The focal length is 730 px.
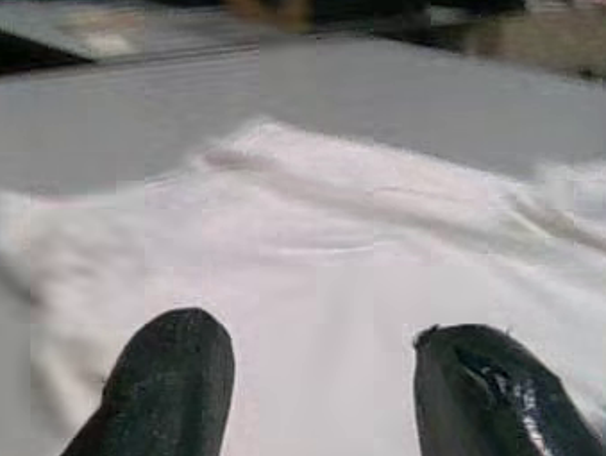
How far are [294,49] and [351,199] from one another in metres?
0.585

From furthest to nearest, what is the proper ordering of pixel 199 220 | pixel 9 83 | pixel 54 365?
pixel 9 83 → pixel 199 220 → pixel 54 365

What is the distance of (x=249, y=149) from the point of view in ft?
1.598

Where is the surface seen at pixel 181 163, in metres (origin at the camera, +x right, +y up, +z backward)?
(-0.080, 0.041, -0.480)

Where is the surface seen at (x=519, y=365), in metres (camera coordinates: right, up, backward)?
(0.023, -0.015, -0.079)

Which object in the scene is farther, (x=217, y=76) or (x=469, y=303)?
(x=217, y=76)

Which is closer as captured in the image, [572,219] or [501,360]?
[501,360]

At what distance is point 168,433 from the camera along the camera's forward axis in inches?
2.65

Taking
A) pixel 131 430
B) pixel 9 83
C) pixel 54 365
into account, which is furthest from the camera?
pixel 9 83

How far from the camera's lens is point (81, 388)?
24.6 cm

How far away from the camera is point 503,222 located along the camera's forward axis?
15.84 inches

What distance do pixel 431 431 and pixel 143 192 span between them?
1.140 ft

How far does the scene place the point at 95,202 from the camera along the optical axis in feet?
1.278

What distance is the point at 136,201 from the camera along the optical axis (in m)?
0.399

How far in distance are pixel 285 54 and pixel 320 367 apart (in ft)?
2.316

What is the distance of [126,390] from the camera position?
74 millimetres

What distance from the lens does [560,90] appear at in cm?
83.5

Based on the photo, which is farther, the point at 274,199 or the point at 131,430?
the point at 274,199

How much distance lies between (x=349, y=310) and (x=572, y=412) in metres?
0.223

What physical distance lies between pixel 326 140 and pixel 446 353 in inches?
16.91

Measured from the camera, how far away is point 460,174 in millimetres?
467

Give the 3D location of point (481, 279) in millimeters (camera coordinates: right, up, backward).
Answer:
(79, -24, -330)

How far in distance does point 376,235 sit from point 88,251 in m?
0.141
